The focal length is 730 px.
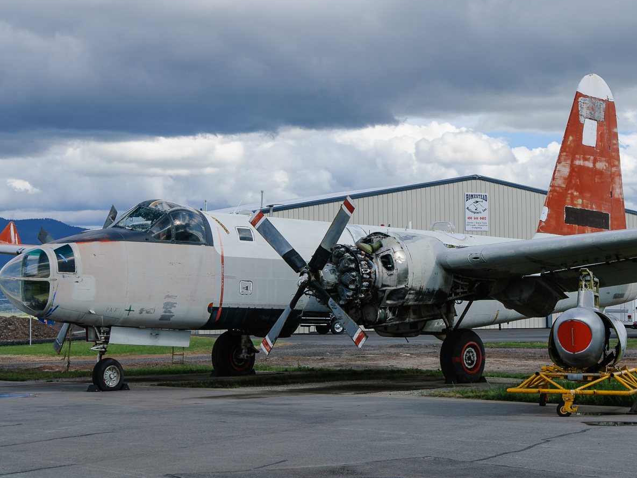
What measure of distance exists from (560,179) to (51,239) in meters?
13.5

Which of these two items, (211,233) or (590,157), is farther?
(590,157)

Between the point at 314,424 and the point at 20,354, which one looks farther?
the point at 20,354

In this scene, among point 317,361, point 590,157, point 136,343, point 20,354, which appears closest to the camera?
point 136,343

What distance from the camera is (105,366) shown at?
50.6 feet

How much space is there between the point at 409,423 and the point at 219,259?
768cm

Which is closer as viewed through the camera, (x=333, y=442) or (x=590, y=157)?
(x=333, y=442)

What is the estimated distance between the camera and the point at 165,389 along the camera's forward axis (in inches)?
643

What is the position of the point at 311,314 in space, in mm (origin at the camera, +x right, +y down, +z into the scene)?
(-166, 1818, 17610)

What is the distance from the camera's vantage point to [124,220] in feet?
53.0

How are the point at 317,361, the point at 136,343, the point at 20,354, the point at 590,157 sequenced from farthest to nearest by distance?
the point at 20,354, the point at 317,361, the point at 590,157, the point at 136,343

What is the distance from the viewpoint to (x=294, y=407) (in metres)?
12.3

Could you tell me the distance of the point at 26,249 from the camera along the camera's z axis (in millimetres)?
17247

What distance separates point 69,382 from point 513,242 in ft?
37.5

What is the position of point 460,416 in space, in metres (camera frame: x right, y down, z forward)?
(2.13, 2.67, 10.86)

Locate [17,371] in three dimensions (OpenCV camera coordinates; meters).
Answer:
(-8.80, 3.89, 21.73)

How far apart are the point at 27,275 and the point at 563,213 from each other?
44.7 ft

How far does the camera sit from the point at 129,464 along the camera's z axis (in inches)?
284

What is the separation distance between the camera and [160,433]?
30.5ft

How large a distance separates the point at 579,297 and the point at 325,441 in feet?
20.2

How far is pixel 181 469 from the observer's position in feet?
22.7

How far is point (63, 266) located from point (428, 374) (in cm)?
1042

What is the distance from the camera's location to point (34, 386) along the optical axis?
676 inches
